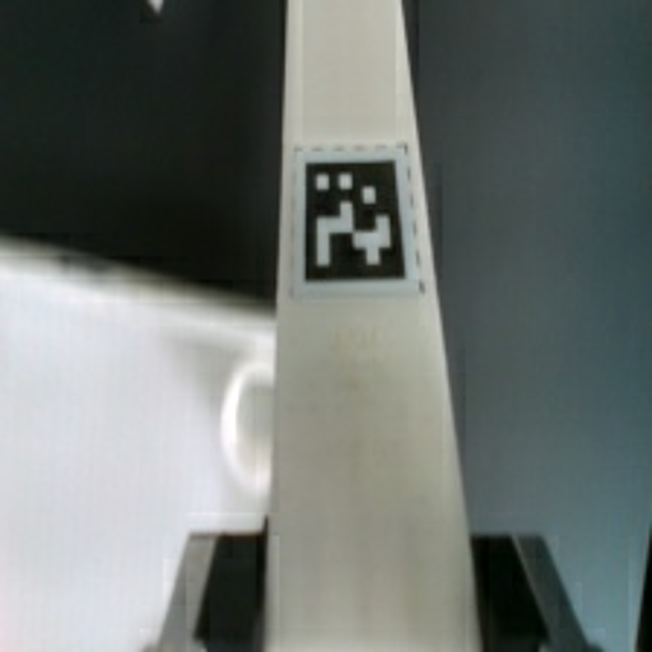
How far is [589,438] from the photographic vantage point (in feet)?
0.80

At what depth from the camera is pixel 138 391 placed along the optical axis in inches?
8.54

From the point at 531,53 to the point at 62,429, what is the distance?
0.805ft

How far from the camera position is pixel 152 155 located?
0.693 feet

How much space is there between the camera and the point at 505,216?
23.1cm

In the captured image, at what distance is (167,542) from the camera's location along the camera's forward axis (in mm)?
224

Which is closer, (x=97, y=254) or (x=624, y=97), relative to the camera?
(x=97, y=254)

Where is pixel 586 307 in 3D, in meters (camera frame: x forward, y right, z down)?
(0.239, 0.132, -0.004)

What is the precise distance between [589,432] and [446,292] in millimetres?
90

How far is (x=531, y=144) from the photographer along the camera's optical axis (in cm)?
23.0

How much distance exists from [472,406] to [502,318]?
2.9cm

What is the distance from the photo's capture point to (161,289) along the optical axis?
0.706 feet

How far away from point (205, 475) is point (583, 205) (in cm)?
20.5

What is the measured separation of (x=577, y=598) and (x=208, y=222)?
22.6 centimetres

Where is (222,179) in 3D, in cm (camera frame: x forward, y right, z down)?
(21.5, -5.1, -3.7)

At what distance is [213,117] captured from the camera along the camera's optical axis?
0.21 m

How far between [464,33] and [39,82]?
7.68 inches

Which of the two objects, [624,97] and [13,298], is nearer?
[13,298]

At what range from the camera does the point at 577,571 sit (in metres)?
0.25

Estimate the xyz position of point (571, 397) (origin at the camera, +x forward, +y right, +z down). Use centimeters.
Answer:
(24.2, 12.7, 2.3)
